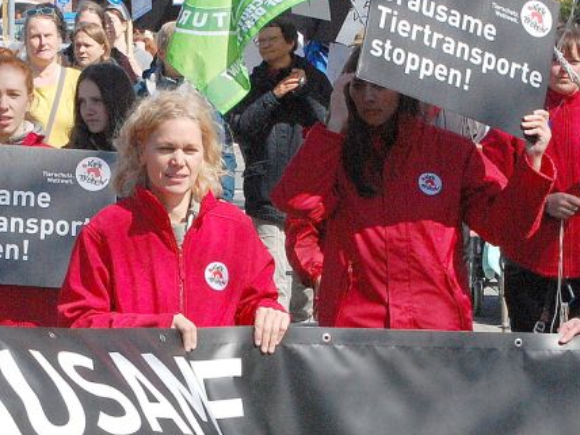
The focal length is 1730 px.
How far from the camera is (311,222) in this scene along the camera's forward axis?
222 inches

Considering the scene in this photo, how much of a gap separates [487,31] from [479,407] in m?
1.38

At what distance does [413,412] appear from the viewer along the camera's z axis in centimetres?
493

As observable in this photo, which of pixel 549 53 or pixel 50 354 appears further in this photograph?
pixel 549 53

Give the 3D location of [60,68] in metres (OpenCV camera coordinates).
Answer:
(-1.16, -0.75, 8.70)

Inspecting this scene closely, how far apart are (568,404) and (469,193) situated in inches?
36.9

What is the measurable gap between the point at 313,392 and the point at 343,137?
106cm

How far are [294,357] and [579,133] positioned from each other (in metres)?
2.80

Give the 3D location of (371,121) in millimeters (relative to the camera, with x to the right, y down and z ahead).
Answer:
(266, -312, 5653)

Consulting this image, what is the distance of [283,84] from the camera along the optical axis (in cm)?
856

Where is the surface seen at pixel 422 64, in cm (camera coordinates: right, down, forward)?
(42, -49, 560)

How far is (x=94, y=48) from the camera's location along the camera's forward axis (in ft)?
32.9

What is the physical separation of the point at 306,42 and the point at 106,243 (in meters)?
7.25

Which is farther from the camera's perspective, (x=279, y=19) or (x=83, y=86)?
(x=279, y=19)

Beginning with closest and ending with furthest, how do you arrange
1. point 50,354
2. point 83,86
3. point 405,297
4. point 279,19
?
point 50,354 → point 405,297 → point 83,86 → point 279,19

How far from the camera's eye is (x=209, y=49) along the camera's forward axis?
24.1 ft

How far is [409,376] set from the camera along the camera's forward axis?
496 centimetres

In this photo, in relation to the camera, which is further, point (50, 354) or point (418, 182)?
point (418, 182)

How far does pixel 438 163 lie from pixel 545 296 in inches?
70.5

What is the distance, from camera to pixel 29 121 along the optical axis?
23.5ft

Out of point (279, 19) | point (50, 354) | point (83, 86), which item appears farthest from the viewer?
point (279, 19)

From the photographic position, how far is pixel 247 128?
8.63 meters

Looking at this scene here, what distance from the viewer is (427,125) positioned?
5.73 meters
